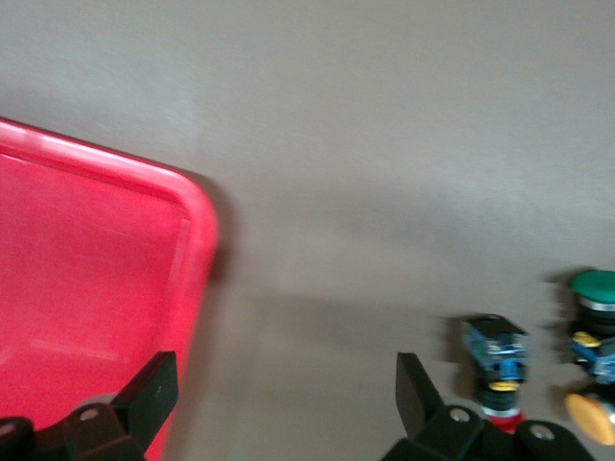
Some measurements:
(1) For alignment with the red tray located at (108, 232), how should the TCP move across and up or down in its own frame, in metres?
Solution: 0.127 metres left, 0.056 metres up
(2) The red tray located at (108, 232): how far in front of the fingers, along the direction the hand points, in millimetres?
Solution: 92 millimetres
